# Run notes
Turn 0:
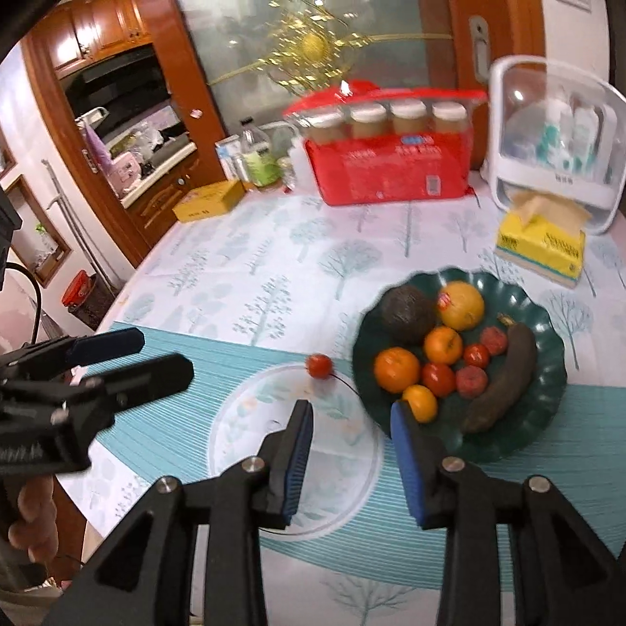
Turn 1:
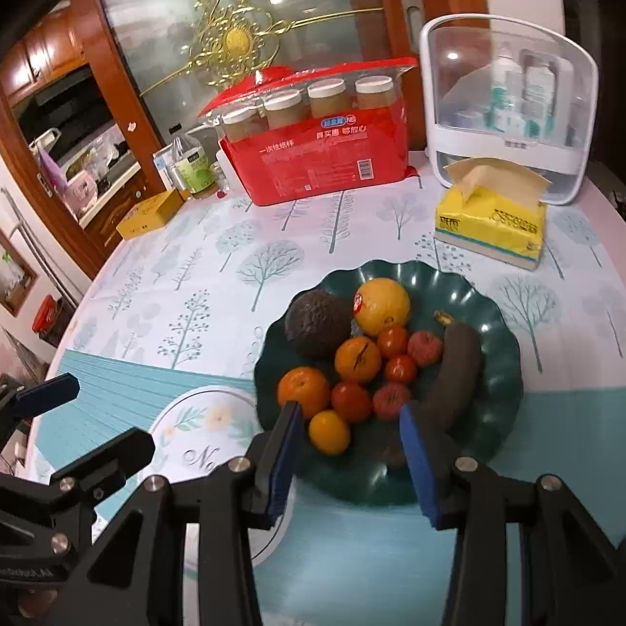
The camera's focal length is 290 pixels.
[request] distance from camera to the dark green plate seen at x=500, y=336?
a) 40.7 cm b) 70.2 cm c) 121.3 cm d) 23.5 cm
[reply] d
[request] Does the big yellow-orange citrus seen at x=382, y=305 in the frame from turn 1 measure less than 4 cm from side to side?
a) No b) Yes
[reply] a
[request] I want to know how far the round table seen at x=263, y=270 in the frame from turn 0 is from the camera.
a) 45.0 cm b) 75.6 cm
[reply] a
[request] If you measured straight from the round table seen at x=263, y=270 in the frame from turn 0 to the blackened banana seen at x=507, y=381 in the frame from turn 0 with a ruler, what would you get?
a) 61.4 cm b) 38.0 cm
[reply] b
